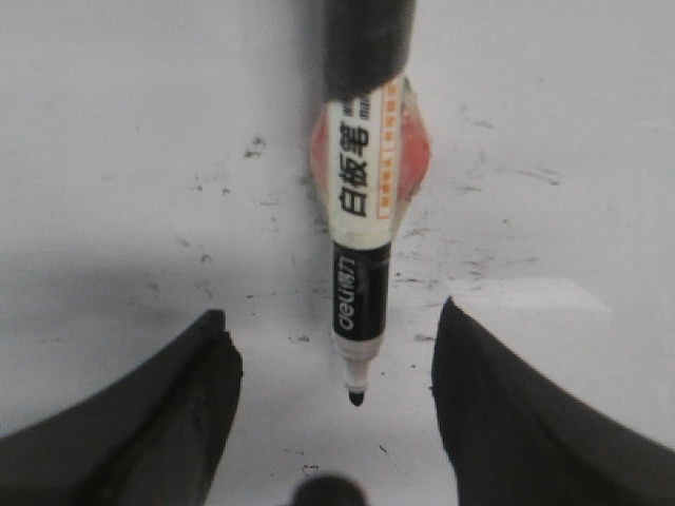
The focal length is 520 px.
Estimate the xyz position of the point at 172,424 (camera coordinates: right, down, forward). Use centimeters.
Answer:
(-2.4, 2.7, 7.5)

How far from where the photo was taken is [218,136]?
13.6 cm

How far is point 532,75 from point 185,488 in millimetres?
113

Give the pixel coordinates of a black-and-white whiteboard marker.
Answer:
(360, 210)

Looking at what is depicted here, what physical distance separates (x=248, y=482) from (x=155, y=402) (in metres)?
0.159

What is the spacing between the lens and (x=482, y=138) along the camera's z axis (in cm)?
13.3

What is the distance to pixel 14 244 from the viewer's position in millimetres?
156

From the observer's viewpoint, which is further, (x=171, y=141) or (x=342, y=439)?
(x=342, y=439)

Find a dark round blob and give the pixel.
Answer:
(328, 493)

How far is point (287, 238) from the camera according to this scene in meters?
0.152

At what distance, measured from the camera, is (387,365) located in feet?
0.577

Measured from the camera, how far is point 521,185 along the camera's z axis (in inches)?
5.48

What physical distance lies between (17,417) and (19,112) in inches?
4.91

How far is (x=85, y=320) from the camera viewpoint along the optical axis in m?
0.171

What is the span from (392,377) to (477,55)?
10.8 cm

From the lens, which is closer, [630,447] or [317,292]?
[630,447]

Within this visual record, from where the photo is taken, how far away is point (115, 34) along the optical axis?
4.87 inches

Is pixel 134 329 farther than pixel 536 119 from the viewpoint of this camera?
Yes

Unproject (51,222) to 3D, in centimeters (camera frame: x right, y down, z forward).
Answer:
(-8.3, -0.2, 15.1)
